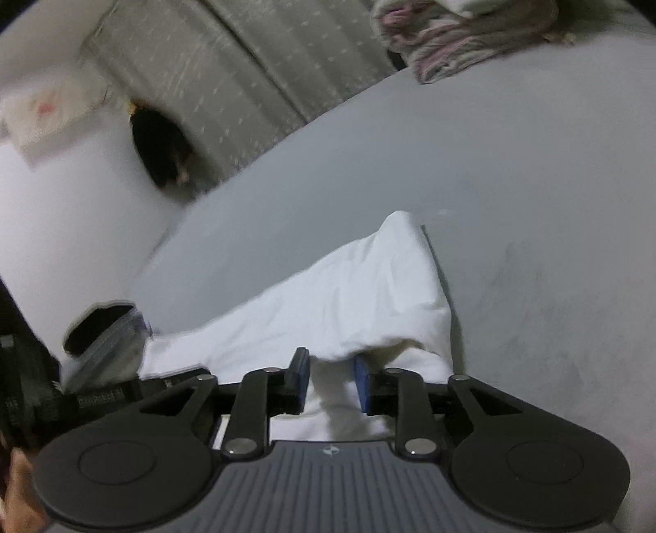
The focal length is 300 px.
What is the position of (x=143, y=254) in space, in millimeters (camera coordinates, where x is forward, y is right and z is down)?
(1918, -1356, -211)

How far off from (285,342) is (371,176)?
9.77 inches

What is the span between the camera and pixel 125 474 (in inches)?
1.52

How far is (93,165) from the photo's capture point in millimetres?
1680

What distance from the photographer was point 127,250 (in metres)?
1.802

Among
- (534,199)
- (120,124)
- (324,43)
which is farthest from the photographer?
(120,124)

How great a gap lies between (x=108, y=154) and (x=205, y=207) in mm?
1546

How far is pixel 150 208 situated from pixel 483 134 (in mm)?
2494

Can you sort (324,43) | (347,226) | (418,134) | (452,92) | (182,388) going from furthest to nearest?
(324,43), (452,92), (418,134), (347,226), (182,388)

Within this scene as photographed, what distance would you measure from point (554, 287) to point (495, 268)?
0.132ft

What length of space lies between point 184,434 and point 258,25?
2.468 meters

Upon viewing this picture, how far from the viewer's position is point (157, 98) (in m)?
1.938

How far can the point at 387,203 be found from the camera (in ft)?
0.952

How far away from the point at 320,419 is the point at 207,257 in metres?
0.513

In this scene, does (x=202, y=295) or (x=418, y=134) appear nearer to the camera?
(x=418, y=134)

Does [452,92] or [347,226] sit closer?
[347,226]

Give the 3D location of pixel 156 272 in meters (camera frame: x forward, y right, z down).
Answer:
(0.917, -0.589, -0.036)

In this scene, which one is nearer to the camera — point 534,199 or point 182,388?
point 182,388

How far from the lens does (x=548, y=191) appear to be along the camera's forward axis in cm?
16.7

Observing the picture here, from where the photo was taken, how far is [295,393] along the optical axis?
0.298 feet

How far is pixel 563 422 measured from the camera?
5.4cm

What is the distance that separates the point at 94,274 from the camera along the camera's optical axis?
1514 mm

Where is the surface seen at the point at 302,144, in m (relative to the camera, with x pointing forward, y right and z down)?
(0.856, -0.084, -0.421)
